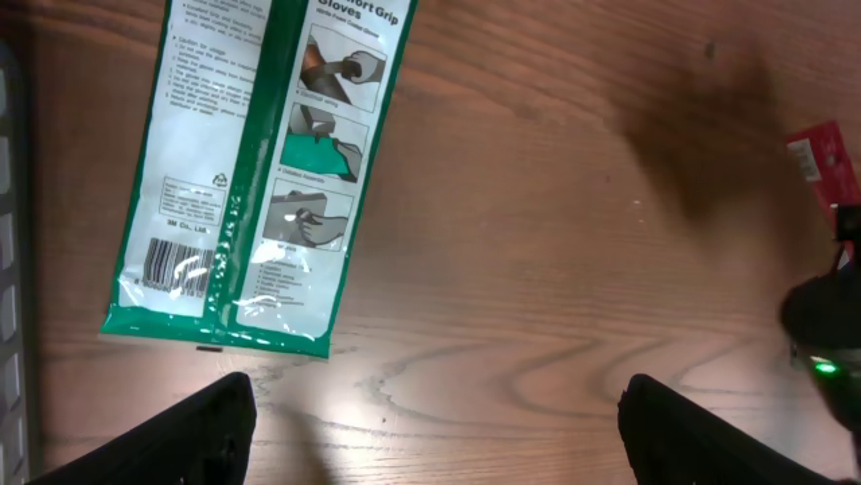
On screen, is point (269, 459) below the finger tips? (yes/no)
Yes.

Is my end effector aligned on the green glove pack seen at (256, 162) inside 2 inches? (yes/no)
no

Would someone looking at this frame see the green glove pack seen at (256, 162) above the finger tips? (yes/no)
Yes.

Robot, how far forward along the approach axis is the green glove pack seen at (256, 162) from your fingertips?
Roughly 0.189 meters.

